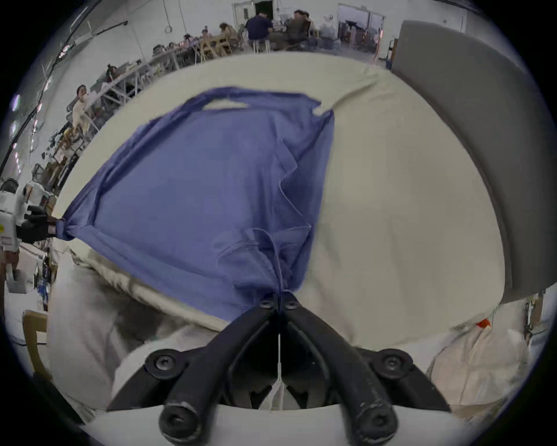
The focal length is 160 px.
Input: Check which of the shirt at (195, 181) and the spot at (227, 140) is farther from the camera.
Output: the spot at (227, 140)
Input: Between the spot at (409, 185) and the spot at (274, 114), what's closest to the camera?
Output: the spot at (409, 185)
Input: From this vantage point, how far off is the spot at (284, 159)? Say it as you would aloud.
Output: twenty-three centimetres
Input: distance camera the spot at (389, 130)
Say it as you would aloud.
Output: twenty-nine centimetres
